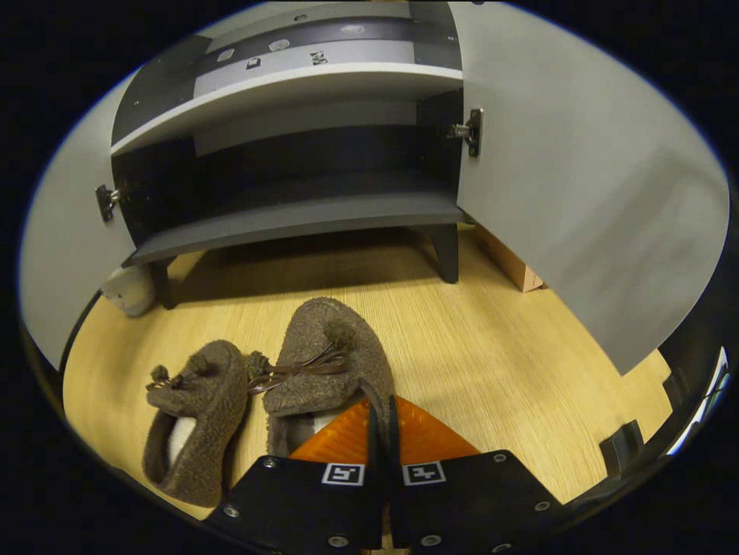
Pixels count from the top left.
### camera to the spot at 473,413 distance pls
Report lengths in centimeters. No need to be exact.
22

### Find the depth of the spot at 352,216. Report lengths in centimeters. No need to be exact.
33

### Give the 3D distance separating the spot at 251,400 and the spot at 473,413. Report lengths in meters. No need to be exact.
0.26

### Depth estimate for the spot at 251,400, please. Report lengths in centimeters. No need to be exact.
23

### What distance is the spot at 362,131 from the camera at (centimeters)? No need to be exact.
46

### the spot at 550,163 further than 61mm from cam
Yes

